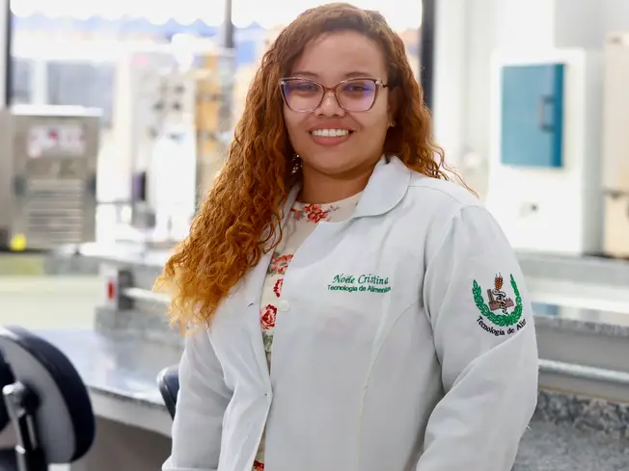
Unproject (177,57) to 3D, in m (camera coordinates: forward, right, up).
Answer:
(5.76, -0.64, 0.83)

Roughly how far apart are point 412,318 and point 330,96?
0.30 metres

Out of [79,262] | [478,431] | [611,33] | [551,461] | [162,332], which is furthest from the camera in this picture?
[611,33]

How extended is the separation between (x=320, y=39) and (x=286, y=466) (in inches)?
21.1

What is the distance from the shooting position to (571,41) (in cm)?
669

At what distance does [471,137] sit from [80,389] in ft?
17.0

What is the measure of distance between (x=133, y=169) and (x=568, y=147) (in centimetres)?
224

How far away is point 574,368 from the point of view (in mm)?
2332

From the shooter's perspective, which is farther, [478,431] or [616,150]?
[616,150]

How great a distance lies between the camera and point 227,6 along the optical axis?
6.91m

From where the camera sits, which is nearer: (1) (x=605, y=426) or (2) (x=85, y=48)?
(1) (x=605, y=426)

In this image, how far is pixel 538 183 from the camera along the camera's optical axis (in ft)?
21.4

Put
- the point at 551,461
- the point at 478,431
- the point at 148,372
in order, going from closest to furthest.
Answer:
the point at 478,431, the point at 551,461, the point at 148,372

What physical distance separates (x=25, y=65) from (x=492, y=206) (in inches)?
102

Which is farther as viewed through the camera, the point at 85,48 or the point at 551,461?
the point at 85,48

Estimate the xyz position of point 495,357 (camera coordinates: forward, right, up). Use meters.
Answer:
(1.41, 0.21, -0.14)

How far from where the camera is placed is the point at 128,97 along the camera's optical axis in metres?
5.93

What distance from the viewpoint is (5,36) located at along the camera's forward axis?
6149mm

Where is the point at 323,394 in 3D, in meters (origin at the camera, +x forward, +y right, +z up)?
(1.49, 0.01, -0.19)

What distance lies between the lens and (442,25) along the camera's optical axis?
7.39m

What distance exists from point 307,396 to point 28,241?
3991mm

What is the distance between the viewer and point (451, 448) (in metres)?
1.40

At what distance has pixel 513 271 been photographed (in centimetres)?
147
